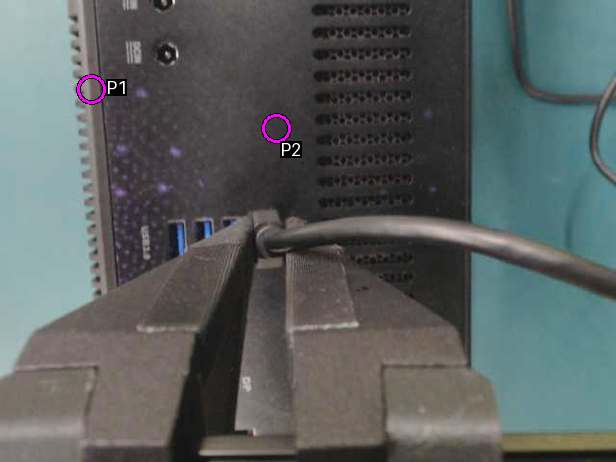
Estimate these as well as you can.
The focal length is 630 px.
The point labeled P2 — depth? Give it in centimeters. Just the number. 18.6
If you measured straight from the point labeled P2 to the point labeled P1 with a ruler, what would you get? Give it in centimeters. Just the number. 5.4
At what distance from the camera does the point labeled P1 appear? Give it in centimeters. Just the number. 17.9
